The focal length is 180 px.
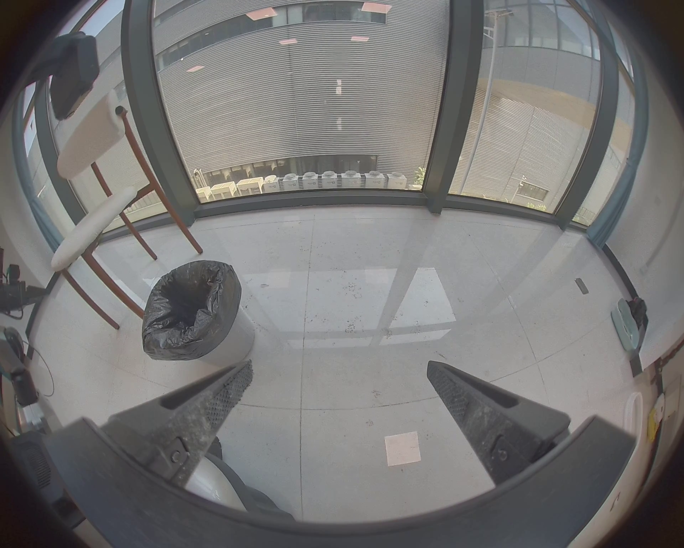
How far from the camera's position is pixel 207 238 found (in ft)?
2.775

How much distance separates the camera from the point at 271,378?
45.1 centimetres

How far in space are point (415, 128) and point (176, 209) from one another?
1.407 m

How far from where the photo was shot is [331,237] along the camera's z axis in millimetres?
824

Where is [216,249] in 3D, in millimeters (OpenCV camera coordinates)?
(-605, -122, 791)

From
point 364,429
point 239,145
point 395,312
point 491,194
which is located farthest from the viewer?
point 491,194

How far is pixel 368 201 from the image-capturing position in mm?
1001

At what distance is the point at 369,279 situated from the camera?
670mm

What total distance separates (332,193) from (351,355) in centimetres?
85.5

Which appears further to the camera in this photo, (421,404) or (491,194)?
(491,194)

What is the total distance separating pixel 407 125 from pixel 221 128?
971mm

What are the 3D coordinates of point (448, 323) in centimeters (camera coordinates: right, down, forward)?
(35.5, 16.2, 54.7)

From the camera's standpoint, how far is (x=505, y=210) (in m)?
1.011

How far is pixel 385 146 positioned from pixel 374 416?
114.7cm

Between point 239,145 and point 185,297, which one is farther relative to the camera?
point 239,145

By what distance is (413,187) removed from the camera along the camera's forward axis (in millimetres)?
1035

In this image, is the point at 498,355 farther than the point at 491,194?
No

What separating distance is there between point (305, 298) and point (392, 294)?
30.0cm

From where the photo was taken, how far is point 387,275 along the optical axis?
0.681 meters

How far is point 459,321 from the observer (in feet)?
1.799

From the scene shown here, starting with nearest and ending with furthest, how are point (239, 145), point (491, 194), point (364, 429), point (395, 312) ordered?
point (364, 429)
point (395, 312)
point (239, 145)
point (491, 194)

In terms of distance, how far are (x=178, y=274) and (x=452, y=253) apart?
1.007 metres

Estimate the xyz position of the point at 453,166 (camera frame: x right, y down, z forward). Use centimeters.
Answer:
(56.5, -53.8, 75.7)
